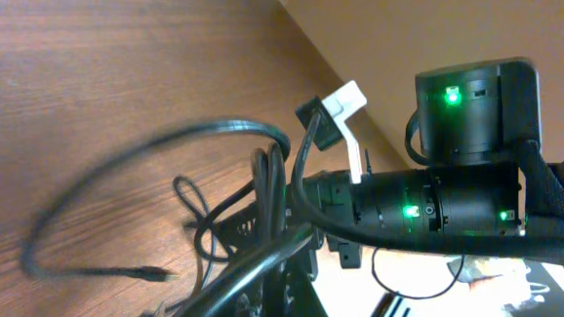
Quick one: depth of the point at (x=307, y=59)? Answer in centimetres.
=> 83.4 centimetres.
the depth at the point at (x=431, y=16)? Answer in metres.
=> 0.701 metres.
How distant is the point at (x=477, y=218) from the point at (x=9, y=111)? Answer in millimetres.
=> 489 millimetres.
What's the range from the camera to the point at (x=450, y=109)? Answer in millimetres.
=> 200 millimetres.
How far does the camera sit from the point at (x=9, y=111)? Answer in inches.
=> 14.5 inches.
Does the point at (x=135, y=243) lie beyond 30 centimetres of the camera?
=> Yep.
